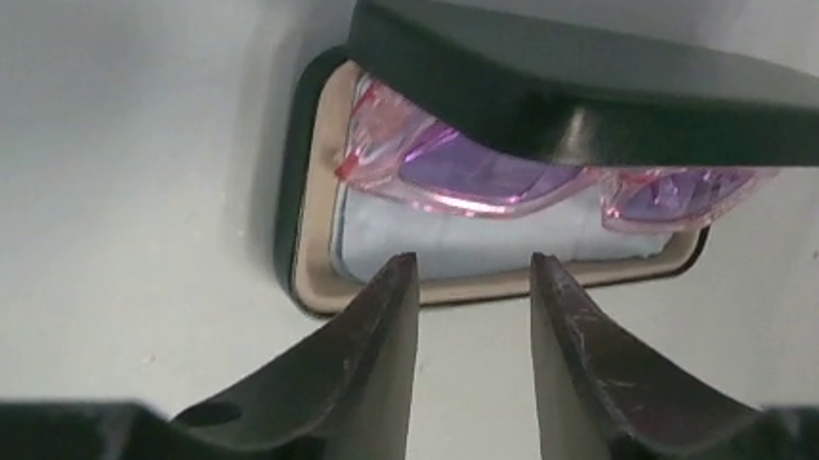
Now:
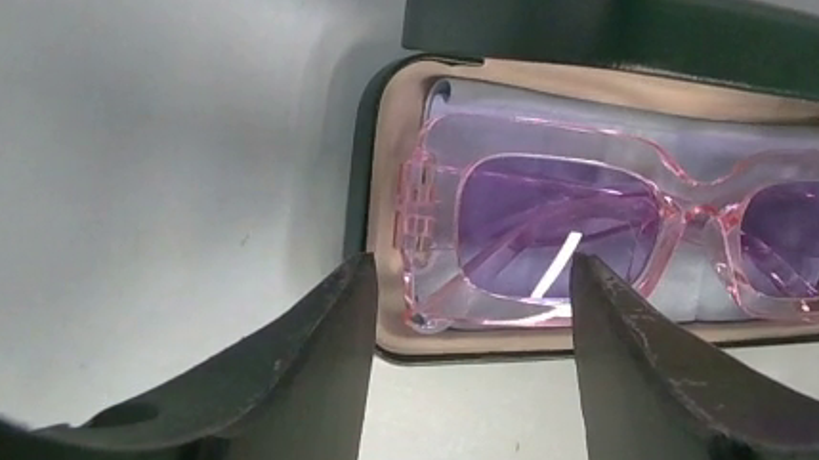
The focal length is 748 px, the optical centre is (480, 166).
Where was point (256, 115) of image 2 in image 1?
[200, 99]
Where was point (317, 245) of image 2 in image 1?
[253, 210]
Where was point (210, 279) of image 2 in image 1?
[157, 246]
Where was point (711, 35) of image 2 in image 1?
[625, 125]
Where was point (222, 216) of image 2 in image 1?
[168, 191]
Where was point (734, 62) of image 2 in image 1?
[639, 143]
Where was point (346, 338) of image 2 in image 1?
on the gripper
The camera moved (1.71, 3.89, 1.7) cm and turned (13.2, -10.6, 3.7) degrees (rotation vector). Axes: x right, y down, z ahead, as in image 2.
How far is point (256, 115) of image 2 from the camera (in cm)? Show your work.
Same point in image 1: (200, 99)
Lens distortion: small
With the camera's turn undone = (200, 99) rotated by (-13.2, 10.6, -3.7) degrees = (350, 285)
Shift in y = 285 − 115 = 170 px
Pixels from centre = 285 − 166 = 119 px
Depth = (focal length × move down − pixels from centre × move ahead) / shift = (748 × 3.89 − 119 × 1.7) / 170 = (2909.72 − 202.3) / 170 = 2707.42 / 170 = 15.9 cm
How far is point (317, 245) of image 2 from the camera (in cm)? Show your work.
Same point in image 1: (253, 210)
Lens distortion: small
With the camera's turn undone = (253, 210) rotated by (-13.2, 10.6, -3.7) degrees = (401, 394)
Shift in y = 394 − 245 = 149 px
Pixels from centre = 394 − 166 = 228 px
Depth = (focal length × move down − pixels from centre × move ahead) / shift = (748 × 3.89 − 228 × 1.7) / 149 = (2909.72 − 387.6) / 149 = 2522.12 / 149 = 16.9 cm
